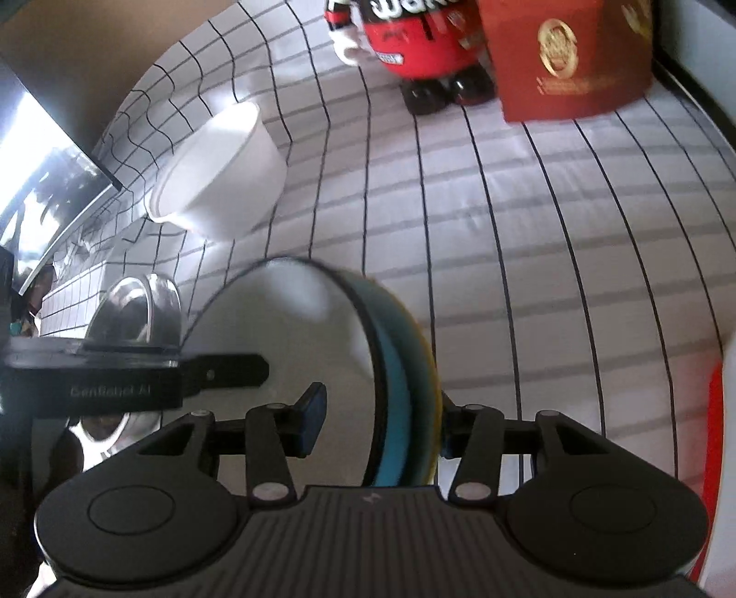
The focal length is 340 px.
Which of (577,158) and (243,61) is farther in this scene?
(243,61)

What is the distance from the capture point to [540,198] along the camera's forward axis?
21.3cm

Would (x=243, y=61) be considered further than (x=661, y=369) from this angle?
Yes

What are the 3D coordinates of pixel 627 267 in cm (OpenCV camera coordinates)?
(16.3, -2.6, 17.1)

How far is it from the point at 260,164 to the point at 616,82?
0.318 meters

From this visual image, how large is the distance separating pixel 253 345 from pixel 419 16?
0.254 metres

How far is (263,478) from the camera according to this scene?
0.200 ft

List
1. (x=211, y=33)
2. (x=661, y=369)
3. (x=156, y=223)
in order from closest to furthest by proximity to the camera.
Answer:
(x=661, y=369)
(x=211, y=33)
(x=156, y=223)

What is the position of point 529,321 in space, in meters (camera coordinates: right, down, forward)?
(0.094, 0.008, 0.188)

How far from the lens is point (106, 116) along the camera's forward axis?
0.341 meters

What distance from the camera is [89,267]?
383 millimetres

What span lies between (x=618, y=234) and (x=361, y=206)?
19.9cm

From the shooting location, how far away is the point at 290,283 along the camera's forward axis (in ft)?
0.500

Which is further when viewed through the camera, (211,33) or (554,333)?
(211,33)

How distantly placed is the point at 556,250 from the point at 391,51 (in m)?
0.202

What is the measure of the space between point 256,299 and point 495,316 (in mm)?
136

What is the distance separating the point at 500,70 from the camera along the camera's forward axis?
199mm

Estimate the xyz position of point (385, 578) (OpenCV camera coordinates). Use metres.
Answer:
(0.002, 0.038, 0.037)

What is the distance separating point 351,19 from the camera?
20.9 centimetres

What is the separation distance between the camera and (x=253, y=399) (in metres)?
0.162

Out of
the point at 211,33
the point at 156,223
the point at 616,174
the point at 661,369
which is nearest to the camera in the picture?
the point at 661,369

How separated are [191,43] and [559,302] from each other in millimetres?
487

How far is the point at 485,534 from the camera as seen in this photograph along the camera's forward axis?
45 millimetres
